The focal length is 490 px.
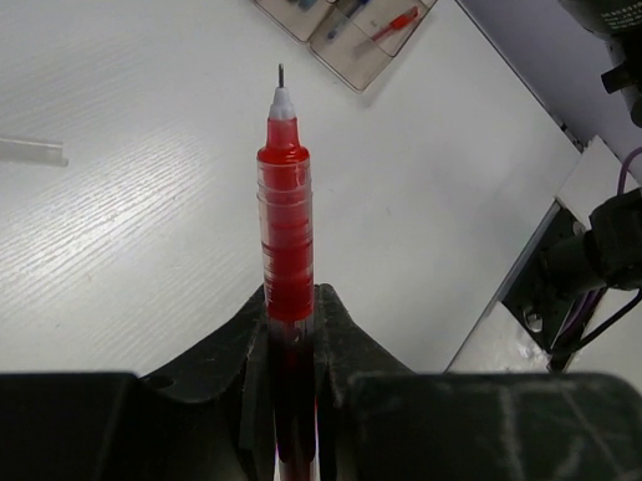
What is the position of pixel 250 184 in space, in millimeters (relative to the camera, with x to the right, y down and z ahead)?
(-60, -48, 417)

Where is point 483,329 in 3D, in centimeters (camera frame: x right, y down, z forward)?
(16.2, 8.9, 48.6)

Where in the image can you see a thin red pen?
(286, 219)

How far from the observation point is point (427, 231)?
497 mm

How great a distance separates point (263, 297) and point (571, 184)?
2.093 ft

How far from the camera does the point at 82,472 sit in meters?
0.03

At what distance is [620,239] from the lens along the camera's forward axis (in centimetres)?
46.2

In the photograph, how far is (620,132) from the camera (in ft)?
2.33

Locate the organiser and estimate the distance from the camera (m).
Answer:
[353,67], 0.529 m

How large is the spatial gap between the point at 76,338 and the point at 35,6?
10.52 inches

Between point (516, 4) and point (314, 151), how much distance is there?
445 millimetres

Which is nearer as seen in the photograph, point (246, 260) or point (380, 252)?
point (246, 260)

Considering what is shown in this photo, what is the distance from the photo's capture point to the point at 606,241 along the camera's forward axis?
47.5cm

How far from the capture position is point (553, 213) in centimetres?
61.4

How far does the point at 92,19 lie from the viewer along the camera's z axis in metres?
0.40

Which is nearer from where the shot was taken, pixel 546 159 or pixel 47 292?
pixel 47 292

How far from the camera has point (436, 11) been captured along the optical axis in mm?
652

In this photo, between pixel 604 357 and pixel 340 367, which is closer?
pixel 340 367

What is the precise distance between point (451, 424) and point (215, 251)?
359 millimetres
